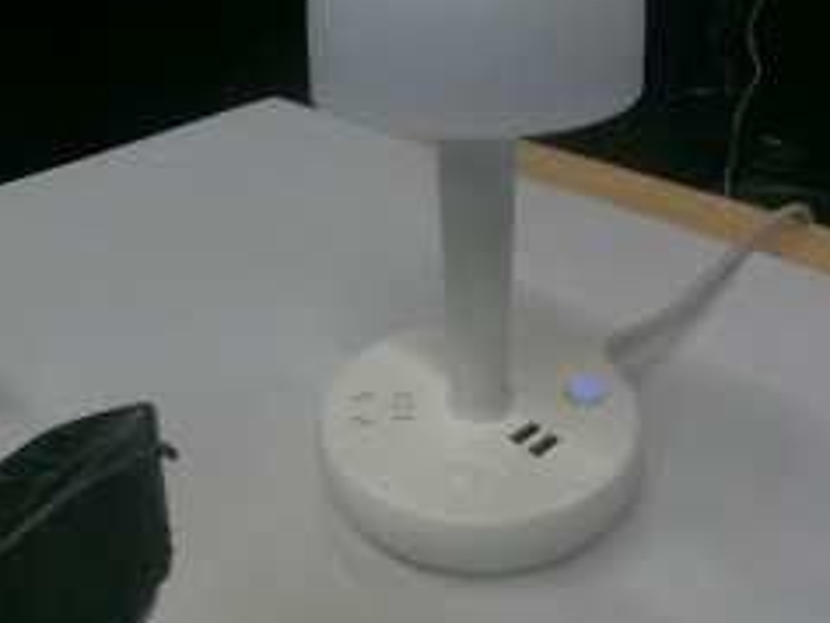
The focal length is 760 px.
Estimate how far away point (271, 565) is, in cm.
25.6
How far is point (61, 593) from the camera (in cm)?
6.7
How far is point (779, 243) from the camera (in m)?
0.450
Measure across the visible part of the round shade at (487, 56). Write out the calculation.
Actual size ~ 8.0 cm
Edges: (313, 56), (642, 56)
Size in the image = 642 - 313 = 329 px
